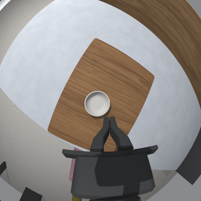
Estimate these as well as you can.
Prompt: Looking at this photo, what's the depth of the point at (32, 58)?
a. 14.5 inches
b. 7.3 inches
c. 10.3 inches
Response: c

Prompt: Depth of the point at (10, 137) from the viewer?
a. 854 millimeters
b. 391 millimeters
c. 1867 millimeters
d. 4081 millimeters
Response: a

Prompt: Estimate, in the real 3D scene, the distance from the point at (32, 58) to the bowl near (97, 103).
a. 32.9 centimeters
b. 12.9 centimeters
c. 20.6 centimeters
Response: a

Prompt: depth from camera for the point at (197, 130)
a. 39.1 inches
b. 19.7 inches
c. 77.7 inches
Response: b

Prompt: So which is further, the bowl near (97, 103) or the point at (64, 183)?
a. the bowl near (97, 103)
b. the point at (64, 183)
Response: b

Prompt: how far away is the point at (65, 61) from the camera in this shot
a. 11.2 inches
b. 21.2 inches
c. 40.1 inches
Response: a

